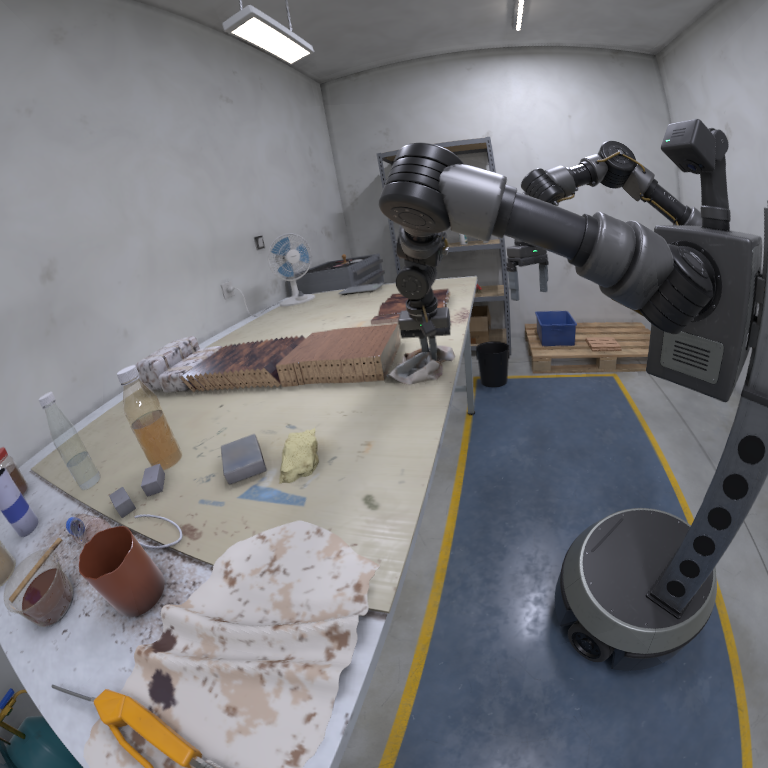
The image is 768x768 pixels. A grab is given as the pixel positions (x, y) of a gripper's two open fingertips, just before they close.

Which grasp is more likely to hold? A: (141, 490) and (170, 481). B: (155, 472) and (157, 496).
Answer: A

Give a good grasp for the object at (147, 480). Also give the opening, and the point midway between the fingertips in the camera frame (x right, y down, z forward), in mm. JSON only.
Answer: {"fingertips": [[139, 491], [172, 478]], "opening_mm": 76, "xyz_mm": [-419, 186, 546]}

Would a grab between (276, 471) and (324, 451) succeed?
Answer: Yes

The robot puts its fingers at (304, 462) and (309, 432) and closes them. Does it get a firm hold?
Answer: No

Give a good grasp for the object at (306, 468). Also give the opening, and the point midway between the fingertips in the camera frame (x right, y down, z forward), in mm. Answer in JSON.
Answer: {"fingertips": [[279, 469], [323, 448]], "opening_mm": 81, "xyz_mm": [-134, 122, 564]}

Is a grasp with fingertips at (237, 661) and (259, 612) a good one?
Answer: No

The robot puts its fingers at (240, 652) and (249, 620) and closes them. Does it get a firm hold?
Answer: Yes

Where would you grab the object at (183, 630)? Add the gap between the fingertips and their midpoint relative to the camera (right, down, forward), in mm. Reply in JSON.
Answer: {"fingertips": [[242, 655], [248, 617]], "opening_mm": 48, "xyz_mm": [-144, 262, 288]}

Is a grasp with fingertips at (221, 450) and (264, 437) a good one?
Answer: No

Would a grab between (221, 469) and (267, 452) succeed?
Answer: Yes

